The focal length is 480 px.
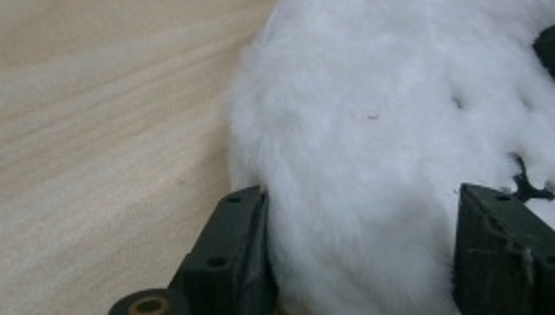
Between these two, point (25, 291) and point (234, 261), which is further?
point (25, 291)

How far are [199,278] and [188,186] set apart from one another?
0.170 feet

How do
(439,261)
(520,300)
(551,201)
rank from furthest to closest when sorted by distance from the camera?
1. (551,201)
2. (439,261)
3. (520,300)

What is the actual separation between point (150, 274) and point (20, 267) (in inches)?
0.97

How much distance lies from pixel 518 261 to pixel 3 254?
9.6cm

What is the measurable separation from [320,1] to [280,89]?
0.04 m

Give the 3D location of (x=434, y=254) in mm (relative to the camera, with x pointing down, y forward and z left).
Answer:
(18, 88, -30)

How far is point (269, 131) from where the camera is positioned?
3.86 inches

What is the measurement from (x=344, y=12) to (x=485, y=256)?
76mm

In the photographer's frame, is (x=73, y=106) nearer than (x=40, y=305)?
No

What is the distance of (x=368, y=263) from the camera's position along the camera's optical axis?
84 mm

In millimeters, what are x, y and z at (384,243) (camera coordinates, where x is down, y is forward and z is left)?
(16, 86, -20)

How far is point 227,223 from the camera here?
0.264ft

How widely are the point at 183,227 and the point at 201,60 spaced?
4.8 centimetres

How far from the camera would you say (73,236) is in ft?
0.34

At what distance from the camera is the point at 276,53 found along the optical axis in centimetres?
11.4

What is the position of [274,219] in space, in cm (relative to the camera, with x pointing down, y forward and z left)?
(1.2, 8.9, 0.0)

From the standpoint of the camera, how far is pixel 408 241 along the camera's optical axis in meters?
0.09

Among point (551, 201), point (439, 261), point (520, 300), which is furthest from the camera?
point (551, 201)

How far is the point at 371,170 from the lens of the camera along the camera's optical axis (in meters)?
0.09

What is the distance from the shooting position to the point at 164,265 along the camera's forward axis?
0.353 ft

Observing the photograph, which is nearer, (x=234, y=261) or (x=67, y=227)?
(x=234, y=261)

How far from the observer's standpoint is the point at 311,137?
0.10 meters
